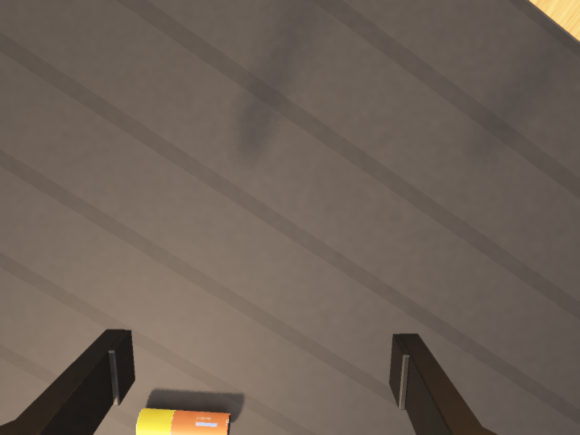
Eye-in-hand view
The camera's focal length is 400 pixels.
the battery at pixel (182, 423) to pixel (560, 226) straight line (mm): 226
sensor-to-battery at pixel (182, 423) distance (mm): 219
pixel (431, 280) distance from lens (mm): 213
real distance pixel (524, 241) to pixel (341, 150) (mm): 107
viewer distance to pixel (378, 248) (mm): 208
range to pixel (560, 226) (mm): 206
